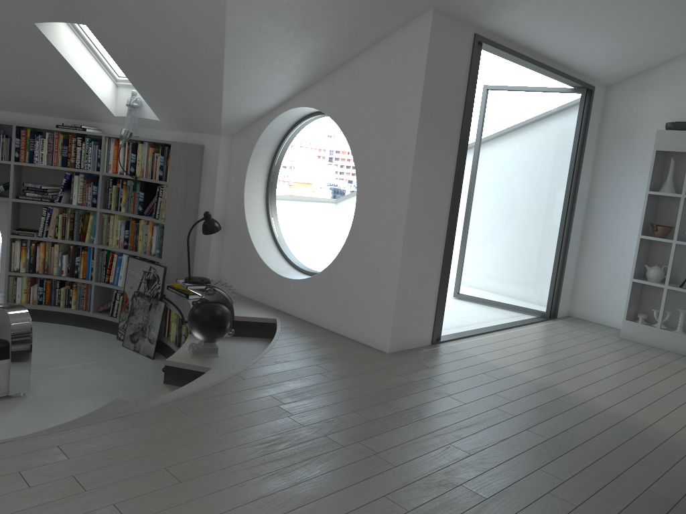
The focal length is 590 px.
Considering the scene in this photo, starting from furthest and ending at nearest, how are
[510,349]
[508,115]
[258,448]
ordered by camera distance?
[508,115], [510,349], [258,448]

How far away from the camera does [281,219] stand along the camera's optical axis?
23873 millimetres

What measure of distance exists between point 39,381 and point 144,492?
3075mm

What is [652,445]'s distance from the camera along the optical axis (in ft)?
10.7

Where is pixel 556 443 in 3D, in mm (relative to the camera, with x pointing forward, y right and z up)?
(3125, 1123, -1075)

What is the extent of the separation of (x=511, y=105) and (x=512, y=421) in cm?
3713

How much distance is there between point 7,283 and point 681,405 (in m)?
6.22

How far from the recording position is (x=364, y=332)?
450cm

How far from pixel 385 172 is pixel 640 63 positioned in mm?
3131

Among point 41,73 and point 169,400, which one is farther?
point 41,73

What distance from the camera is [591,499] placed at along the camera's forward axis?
259cm

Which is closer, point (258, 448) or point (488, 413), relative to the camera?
point (258, 448)

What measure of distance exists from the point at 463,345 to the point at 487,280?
917 inches

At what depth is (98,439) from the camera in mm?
2600

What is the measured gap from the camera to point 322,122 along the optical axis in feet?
111

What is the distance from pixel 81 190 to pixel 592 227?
5.39 meters

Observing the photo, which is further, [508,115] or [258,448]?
[508,115]

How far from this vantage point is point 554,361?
15.3 ft

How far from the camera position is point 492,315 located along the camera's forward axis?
237 inches

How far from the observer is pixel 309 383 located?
3.57m

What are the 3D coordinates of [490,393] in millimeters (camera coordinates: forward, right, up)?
(3762, 936, -977)

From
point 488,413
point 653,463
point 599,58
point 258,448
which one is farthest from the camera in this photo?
point 599,58

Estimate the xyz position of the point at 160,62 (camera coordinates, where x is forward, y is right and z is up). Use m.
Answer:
(4.87, -1.50, 1.45)
